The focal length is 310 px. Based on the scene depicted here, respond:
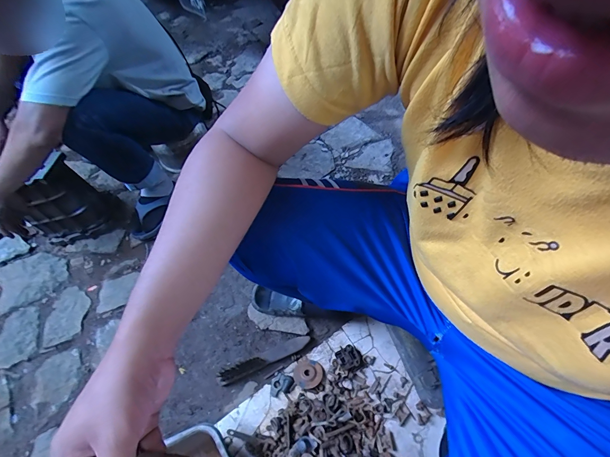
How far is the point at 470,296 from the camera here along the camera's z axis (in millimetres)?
315

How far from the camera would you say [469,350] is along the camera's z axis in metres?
0.395

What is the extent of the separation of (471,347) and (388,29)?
0.373m

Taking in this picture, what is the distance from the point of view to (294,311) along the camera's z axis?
77.4 cm

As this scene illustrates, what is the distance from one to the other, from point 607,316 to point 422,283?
22.0cm

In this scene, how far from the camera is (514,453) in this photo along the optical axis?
1.048 feet

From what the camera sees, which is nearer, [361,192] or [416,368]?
[361,192]

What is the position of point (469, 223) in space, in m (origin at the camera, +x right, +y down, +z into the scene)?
(0.154, -0.004, 0.292)

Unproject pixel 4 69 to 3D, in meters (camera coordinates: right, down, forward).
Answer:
(-0.709, -0.376, 0.739)

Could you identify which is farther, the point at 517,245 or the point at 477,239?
the point at 477,239

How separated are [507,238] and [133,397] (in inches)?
13.62

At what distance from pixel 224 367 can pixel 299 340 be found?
0.661 ft

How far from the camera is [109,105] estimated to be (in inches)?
28.40

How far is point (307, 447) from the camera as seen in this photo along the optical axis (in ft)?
2.091

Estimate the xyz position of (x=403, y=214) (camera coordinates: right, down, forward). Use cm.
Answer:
(14.5, -2.1, 45.8)

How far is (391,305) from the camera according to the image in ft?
1.474

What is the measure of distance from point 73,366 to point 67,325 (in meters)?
0.111

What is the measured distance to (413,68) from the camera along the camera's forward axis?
229mm

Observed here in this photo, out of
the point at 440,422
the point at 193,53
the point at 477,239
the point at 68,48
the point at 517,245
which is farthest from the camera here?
the point at 193,53

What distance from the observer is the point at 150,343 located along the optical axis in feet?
0.951

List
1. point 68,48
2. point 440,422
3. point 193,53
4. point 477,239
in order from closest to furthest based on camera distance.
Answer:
point 477,239 → point 68,48 → point 440,422 → point 193,53

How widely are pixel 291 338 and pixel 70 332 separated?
59.6 cm

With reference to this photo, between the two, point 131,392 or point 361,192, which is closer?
point 131,392
